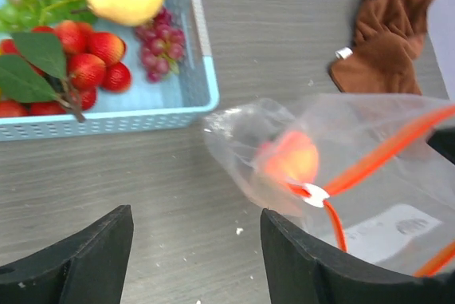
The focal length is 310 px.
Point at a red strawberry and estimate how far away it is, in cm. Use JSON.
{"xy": [85, 68], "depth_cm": 31.0}
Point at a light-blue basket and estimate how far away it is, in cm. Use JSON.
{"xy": [181, 100], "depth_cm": 42.2}
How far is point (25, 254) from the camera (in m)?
0.34
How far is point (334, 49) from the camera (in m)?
0.54
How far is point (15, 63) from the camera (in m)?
0.29
